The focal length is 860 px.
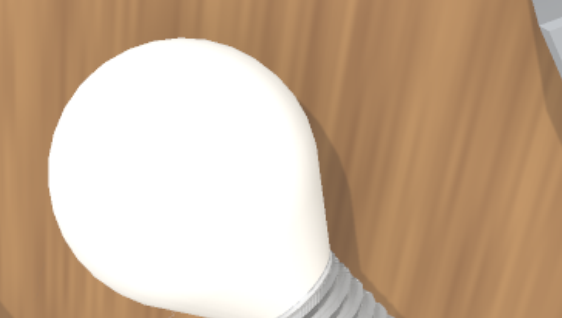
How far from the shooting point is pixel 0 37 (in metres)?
0.21

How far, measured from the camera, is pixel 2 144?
0.23 m

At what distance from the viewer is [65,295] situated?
0.25 meters

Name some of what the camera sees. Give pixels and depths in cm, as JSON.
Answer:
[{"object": "bulb", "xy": [215, 209], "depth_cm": 16.0}]

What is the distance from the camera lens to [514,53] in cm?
19.3

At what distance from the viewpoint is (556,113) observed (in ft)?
0.65
